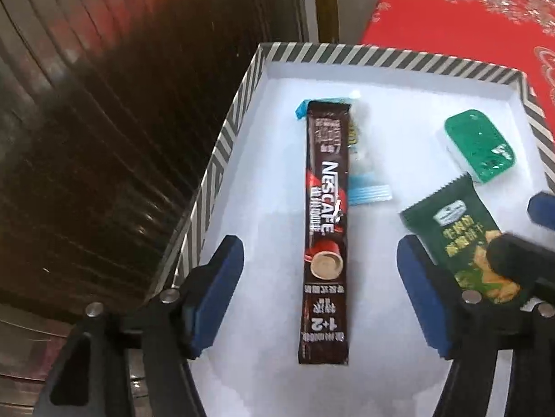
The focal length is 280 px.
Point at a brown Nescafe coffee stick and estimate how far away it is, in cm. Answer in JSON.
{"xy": [324, 335], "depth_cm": 12.5}
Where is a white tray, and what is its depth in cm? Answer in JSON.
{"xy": [256, 392], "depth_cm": 11.3}
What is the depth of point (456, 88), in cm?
20.4
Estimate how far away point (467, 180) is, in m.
0.159
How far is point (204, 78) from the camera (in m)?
0.358
